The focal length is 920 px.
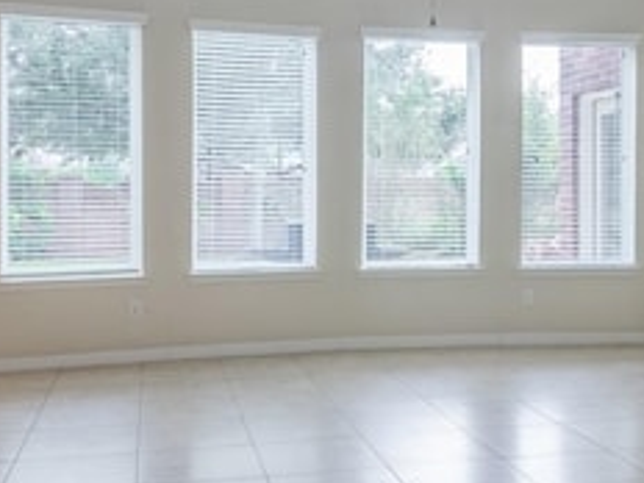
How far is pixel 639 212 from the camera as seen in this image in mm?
7394

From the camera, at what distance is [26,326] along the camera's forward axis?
665 cm

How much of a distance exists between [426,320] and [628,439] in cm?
283

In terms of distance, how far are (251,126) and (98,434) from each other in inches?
113

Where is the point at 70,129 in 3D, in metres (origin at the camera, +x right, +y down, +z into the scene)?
(-1.78, -0.81, 6.74)

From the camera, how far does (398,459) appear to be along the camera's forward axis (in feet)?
14.4

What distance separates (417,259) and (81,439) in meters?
3.30

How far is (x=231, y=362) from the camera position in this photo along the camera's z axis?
6.83 metres

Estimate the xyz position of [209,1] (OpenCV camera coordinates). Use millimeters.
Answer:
(-813, -1789, 6853)

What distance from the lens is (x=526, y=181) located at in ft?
24.3

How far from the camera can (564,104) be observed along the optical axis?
7489mm

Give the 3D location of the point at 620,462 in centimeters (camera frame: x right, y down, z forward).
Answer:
(142, 104, 425)

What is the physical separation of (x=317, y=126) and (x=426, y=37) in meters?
1.14

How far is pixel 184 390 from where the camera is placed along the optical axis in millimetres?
5977

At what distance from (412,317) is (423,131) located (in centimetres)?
150

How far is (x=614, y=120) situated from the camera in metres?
7.48

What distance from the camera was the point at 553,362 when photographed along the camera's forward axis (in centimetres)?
676
